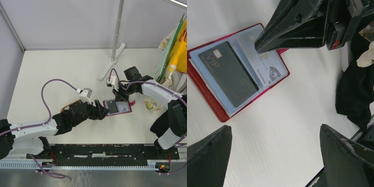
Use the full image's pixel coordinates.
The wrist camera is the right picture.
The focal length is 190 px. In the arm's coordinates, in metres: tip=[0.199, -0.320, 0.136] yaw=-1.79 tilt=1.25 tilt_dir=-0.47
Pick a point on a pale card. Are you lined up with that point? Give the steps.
Pale card: at (266, 70)
Spot straight below the gripper: (217, 142)
Error right in the image ≈ 0.064 m
Error up in the image ≈ 0.116 m
Image right, in the arm's axes = (cos(yaw), sin(yaw)) = (cos(-1.79), sin(-1.79)) = (-0.217, -0.976)
Image up, in the arm's axes = (-sin(yaw), cos(yaw)) = (0.976, -0.217)
Move = error right · image right + error up · image up = 0.064 · (-0.217, -0.976) + 0.116 · (0.976, -0.217) = (0.099, -0.088) m
Goal = tip + move = (0.199, -0.320) + (0.099, -0.088) = (0.298, -0.408) m
Length of the move = √(0.099² + (-0.088)²) = 0.132 m
Lined up (within 0.02 m)? 0.132 ≥ 0.02, so no
